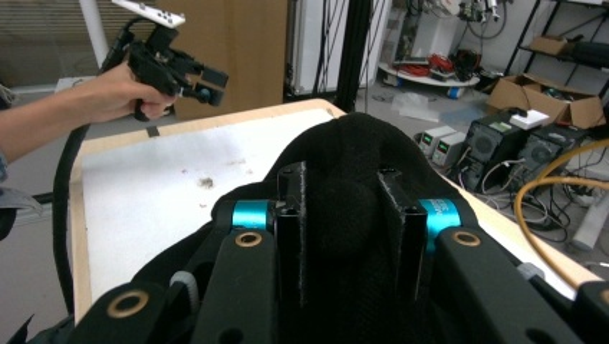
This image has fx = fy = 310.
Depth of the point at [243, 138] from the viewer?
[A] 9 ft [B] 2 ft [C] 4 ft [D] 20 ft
B

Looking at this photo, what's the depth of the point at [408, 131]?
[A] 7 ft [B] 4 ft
A

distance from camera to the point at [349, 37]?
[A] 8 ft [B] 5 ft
B

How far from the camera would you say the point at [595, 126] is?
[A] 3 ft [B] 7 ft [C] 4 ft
B

